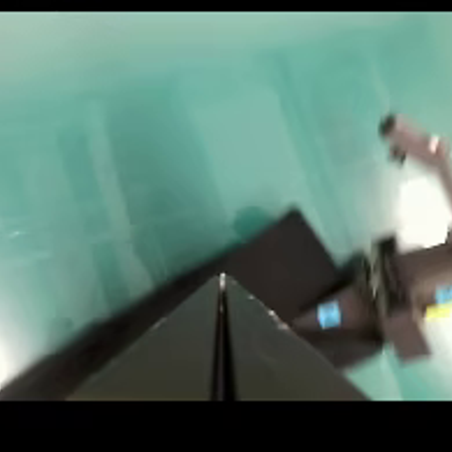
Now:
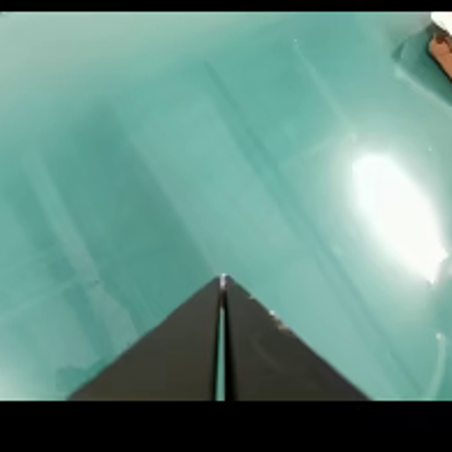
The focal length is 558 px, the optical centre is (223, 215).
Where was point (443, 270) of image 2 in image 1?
out of view
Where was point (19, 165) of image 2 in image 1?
[176, 123]
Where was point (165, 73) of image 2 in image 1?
[319, 62]
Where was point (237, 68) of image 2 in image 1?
[386, 70]
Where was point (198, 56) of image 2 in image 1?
[351, 52]
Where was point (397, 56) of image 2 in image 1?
out of view
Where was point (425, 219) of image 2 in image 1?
out of view
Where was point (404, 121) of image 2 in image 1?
out of view
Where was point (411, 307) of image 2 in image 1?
out of view
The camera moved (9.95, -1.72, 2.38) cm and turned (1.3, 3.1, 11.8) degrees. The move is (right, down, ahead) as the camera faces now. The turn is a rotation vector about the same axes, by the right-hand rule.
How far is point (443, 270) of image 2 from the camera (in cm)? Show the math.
Same point in image 1: out of view, so can't triangulate
Depth ≈ 58.9 cm
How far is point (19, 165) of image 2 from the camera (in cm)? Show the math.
Same point in image 1: (176, 123)
Lens distortion: small
Corrected for the turn = (176, 123) rotated by (-1.3, -3.1, -11.8) degrees = (129, 150)
Disparity in x = 129 − 19 = 110 px
Pixels from centre = 129 − 223 = -94 px
Depth = (focal length × move right − pixels from centre × move ahead) ÷ disparity = (558 × 9.95 − (-94) × 2.38) ÷ 110 = (5552.1 − (-223.72)) ÷ 110 = 5775.82 ÷ 110 = 52.5 cm
